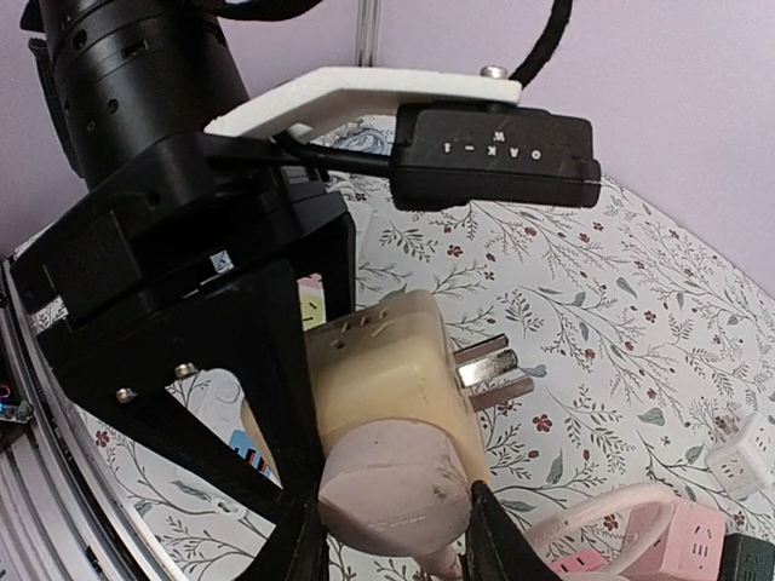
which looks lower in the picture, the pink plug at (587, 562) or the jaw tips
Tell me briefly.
In the picture, the pink plug at (587, 562) appears lower than the jaw tips.
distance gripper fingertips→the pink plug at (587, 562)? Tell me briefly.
approx 23.4 centimetres
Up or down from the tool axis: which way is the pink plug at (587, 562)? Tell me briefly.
Shift down.
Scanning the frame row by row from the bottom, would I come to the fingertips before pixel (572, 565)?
No.
